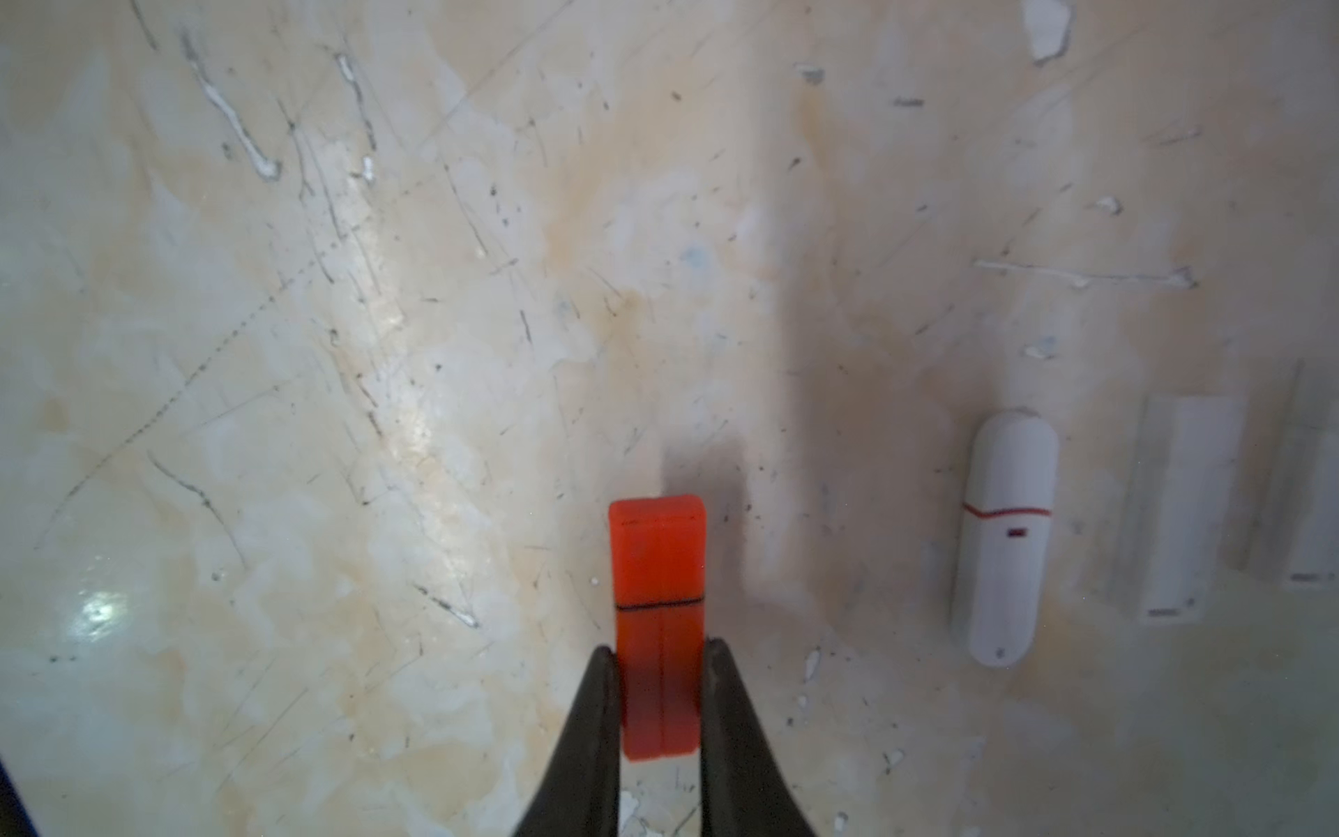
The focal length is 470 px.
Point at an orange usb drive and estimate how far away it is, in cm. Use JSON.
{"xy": [657, 530], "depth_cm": 8.3}
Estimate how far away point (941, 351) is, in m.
0.111
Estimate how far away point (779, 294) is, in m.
0.105
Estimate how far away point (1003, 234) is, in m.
0.107
